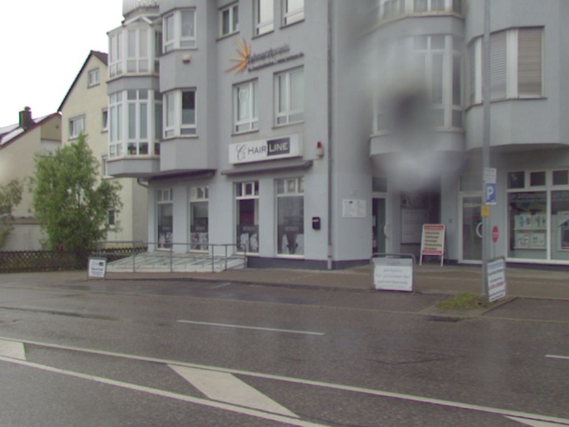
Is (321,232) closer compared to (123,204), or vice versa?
(321,232)

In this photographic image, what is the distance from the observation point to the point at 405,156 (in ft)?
60.0

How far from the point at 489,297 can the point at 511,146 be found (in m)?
5.33

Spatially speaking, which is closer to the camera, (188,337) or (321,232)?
(321,232)

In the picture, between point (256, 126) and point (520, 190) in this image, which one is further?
point (256, 126)

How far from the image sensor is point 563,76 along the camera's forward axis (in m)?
16.1

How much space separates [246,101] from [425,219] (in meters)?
7.10

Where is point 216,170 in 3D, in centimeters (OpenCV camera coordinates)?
(-241, -147, 2252)

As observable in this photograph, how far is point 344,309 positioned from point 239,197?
33.6 ft

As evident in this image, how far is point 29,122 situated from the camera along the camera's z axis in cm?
4969

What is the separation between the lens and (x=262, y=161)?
20537mm

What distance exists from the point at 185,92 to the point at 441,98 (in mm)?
9138

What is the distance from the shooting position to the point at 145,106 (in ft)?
77.9

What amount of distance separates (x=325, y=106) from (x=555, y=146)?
615 centimetres

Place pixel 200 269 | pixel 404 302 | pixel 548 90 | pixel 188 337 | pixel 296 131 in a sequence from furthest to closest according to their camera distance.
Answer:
pixel 188 337
pixel 200 269
pixel 296 131
pixel 548 90
pixel 404 302

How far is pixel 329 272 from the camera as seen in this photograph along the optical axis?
1828 centimetres

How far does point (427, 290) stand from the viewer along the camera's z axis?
14.5 metres

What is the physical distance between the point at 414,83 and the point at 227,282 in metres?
7.19

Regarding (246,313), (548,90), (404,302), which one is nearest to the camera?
(246,313)

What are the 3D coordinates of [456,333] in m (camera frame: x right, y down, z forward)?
(2.47, 1.69, 9.46)

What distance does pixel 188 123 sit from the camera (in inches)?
888

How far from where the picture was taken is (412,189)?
20.8 metres

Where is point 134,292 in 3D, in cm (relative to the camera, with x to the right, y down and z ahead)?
(-403, 206, 1702)
